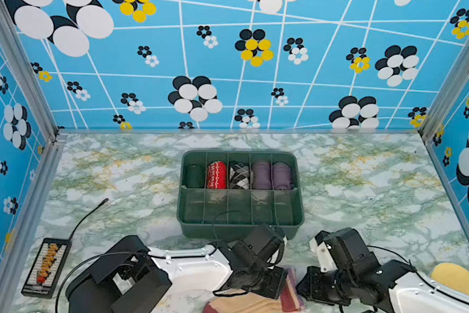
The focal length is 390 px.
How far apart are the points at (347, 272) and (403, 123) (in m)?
0.703
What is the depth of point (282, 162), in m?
1.057
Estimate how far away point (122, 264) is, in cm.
53.8
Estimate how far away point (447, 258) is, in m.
0.960
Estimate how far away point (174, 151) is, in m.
1.179
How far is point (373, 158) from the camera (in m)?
1.157
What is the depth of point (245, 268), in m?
0.685
